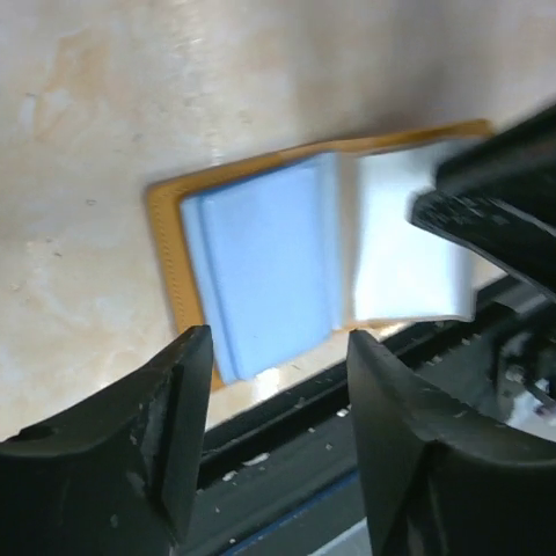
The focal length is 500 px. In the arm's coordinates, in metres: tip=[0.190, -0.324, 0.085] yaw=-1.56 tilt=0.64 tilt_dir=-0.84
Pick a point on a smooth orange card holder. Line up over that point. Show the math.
Smooth orange card holder: at (167, 194)
Going straight down, the gripper lands at: (193, 260)
Gap right in the picture ~ -0.007 m
Gap up in the picture ~ 0.027 m
Picture right, in the arm's axes = (cos(yaw), sin(yaw)) = (cos(-1.56), sin(-1.56)) = (0.011, -1.000)
Picture up, in the arm's axes = (-sin(yaw), cos(yaw)) = (1.000, 0.011)
Move = gap right * picture right + gap up * picture up = -0.007 * (0.011, -1.000) + 0.027 * (1.000, 0.011) = (0.027, 0.007) m
New position = tip + move = (0.190, -0.324) + (0.027, 0.007) = (0.217, -0.317) m
Distance to move = sqrt(0.027**2 + 0.007**2) = 0.028 m
Lined up to begin with (within 0.02 m)? 0.028 >= 0.02, so no
